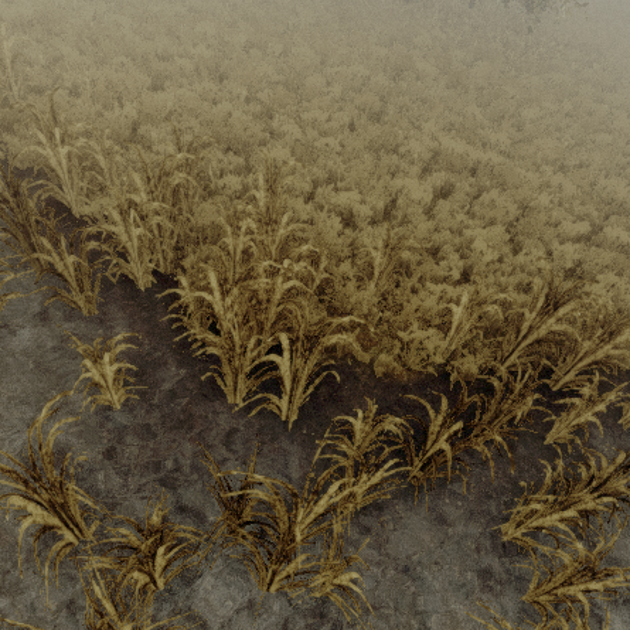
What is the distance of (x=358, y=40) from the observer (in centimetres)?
1372

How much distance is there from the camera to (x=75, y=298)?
572 cm

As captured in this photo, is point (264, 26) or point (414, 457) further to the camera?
point (264, 26)

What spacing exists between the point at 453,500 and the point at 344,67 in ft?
35.8

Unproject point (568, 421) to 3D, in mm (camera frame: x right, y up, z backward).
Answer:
(3009, -1244, -5205)

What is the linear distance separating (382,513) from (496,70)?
47.3ft

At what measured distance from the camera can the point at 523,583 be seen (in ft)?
15.1

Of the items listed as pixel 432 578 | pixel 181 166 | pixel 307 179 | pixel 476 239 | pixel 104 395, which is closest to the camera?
pixel 432 578

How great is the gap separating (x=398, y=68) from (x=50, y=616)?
46.8ft

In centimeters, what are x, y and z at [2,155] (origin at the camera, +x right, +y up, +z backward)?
(-456, 237, -692)

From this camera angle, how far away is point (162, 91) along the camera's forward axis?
9431 mm

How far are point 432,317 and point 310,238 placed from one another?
2.31 meters

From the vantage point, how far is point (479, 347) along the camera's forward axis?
6.30 m

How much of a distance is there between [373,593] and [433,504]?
111 cm

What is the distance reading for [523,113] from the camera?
11773 millimetres

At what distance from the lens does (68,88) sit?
9.39 metres

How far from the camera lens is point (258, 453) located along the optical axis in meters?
5.12

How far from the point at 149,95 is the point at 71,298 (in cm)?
571

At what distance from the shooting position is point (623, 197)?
954 centimetres

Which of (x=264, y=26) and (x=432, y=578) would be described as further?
(x=264, y=26)

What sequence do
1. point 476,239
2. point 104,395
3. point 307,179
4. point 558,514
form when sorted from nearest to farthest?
1. point 558,514
2. point 104,395
3. point 476,239
4. point 307,179

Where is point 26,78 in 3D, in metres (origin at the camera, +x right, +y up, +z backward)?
(-5.70, 4.73, -9.26)

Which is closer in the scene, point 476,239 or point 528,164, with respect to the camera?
point 476,239
